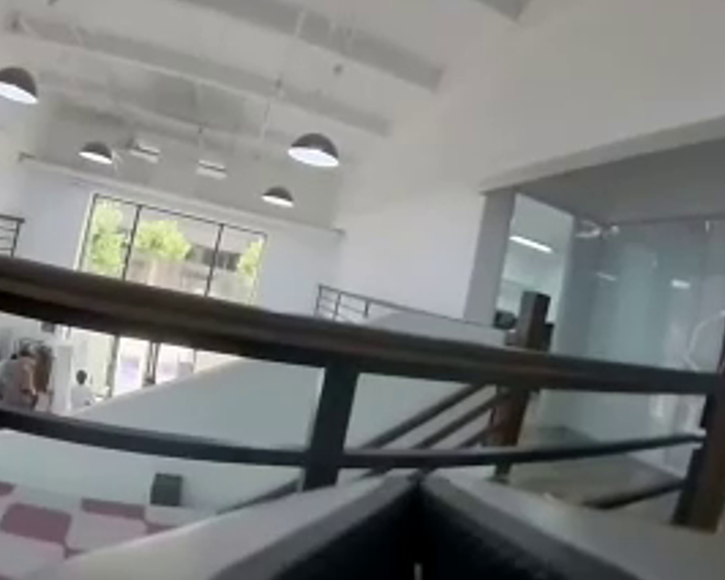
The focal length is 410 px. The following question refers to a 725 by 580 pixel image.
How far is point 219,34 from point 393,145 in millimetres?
2552

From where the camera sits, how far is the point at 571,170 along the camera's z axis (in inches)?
101.43

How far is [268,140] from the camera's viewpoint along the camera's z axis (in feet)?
18.420

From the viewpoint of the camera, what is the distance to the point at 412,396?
2.461 m

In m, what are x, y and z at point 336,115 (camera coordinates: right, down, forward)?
(-0.347, -2.181, 4.899)

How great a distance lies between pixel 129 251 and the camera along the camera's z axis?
5275mm

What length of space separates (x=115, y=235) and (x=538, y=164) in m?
5.311

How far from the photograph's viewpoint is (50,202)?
514.7 centimetres

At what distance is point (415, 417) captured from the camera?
95.38 inches

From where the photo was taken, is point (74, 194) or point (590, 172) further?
point (74, 194)

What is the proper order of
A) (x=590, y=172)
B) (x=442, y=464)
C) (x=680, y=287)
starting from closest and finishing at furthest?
(x=442, y=464), (x=590, y=172), (x=680, y=287)

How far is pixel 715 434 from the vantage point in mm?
1244

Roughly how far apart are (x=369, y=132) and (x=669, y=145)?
148.43 inches

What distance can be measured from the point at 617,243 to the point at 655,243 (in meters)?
0.475

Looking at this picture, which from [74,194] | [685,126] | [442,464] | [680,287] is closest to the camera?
[442,464]

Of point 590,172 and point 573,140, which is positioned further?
point 590,172

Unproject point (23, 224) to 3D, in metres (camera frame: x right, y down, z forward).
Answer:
(-4.896, -0.893, 5.053)

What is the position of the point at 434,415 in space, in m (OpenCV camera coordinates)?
(0.440, 0.783, 2.468)

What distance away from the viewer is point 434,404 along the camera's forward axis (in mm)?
2481

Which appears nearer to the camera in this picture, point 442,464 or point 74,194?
point 442,464

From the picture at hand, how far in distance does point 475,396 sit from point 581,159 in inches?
68.20

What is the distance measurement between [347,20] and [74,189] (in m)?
4.490

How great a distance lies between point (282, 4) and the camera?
3.495m
